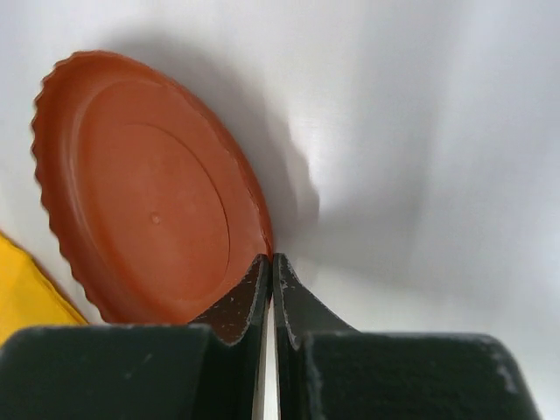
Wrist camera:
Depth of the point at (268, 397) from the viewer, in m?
0.111
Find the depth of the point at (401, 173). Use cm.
12.1
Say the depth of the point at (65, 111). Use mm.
190
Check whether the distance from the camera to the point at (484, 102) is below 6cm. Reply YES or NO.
NO
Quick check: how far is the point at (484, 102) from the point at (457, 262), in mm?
54
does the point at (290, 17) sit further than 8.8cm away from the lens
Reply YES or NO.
YES
